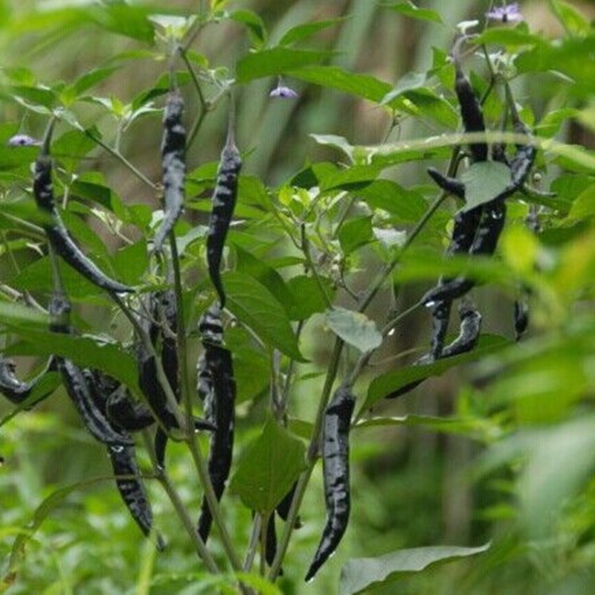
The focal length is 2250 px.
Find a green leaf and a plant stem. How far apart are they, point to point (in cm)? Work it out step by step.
Green leaf: pixel (428, 369), depth ≈ 103.0 cm
Plant stem: pixel (331, 381), depth ≈ 104.4 cm
Gap across the image ≈ 4.5 cm
Depth gap = 104.4 − 103.0 = 1.4 cm
Distance = √(gap across the image² + depth gap²) = √(4.5² + 1.4²) = 4.7 cm
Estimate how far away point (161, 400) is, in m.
1.017
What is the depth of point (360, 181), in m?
1.017
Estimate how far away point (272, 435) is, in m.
1.028
